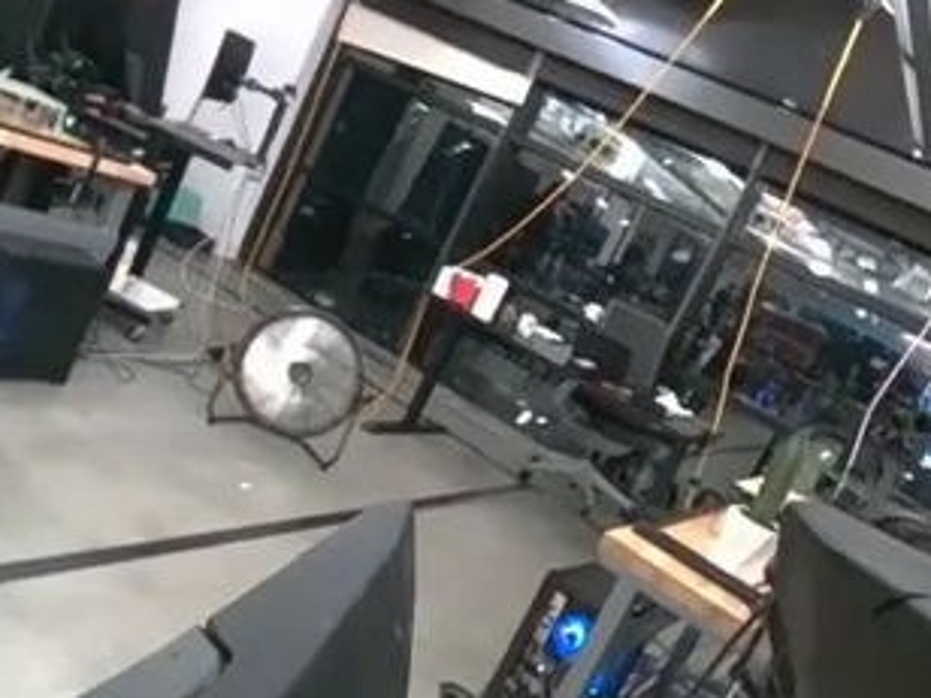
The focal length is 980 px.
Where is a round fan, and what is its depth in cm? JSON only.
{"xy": [297, 355], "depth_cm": 433.3}
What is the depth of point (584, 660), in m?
2.25
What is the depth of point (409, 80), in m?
5.70
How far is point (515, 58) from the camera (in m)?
5.44
